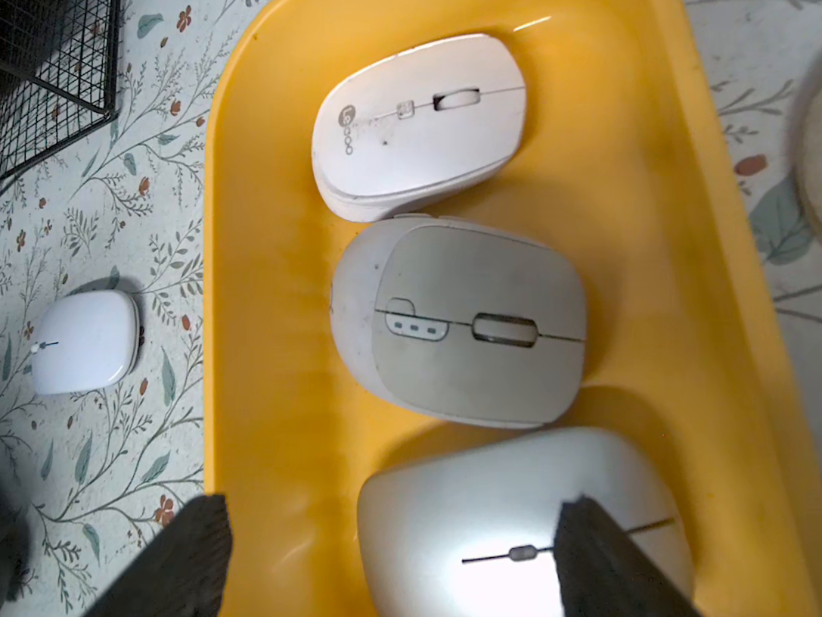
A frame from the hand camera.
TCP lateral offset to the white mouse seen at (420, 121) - Right: 0.8 centimeters.
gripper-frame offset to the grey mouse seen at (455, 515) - Right: 1.8 centimeters, down: 5.7 centimeters, forward: 4.4 centimeters.
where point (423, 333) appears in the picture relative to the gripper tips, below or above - Above.
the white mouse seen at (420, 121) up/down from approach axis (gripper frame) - Up: 3.8 centimeters.
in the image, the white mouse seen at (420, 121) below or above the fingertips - Above.
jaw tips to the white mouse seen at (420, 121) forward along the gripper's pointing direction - 12.6 centimeters.
